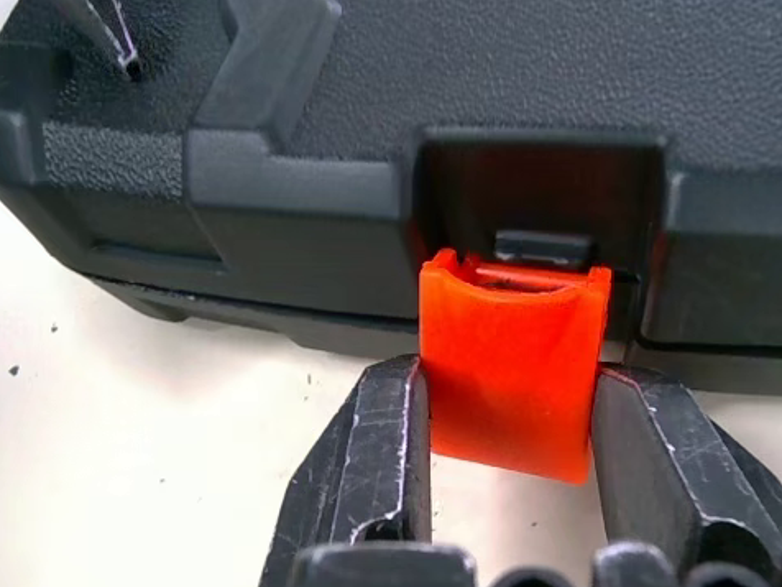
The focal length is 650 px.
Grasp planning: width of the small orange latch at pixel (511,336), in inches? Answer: The small orange latch at pixel (511,336): about 1.1 inches.
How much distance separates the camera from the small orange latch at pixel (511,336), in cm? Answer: Roughly 9.6 centimeters from the viewpoint.
